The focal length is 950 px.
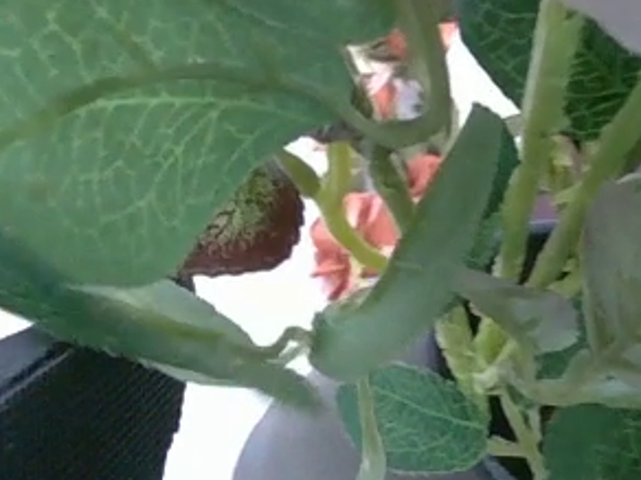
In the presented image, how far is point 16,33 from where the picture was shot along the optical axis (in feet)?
0.250

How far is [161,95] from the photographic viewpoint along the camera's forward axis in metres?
0.081

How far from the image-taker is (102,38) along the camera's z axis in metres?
0.078

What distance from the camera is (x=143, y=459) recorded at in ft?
0.427

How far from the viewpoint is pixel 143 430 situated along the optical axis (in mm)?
130

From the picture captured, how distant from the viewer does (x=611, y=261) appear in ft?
0.318

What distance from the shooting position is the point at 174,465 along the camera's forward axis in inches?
15.60

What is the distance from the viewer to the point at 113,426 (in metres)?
0.119

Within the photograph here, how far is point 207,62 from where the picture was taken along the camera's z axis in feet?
0.265
